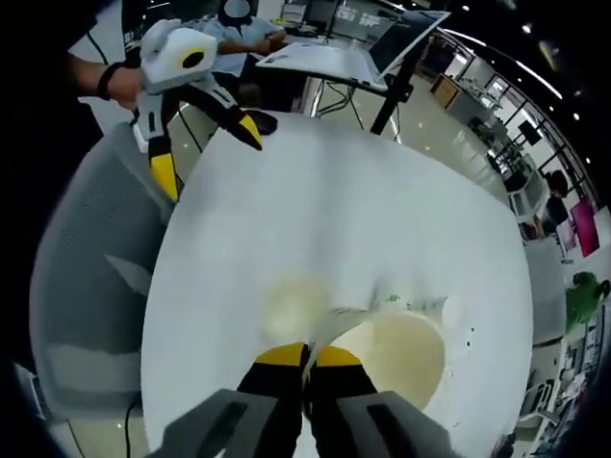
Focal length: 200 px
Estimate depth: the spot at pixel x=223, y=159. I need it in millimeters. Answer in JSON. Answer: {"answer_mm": 343}
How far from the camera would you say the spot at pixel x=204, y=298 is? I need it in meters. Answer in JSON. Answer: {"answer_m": 0.236}
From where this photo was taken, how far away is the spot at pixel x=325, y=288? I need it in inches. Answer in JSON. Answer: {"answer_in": 10.8}
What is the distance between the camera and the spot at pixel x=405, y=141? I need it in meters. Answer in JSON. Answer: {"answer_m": 1.764}
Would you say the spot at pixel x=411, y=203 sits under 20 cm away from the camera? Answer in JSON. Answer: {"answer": false}
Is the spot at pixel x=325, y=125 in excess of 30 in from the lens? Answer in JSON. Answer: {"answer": false}
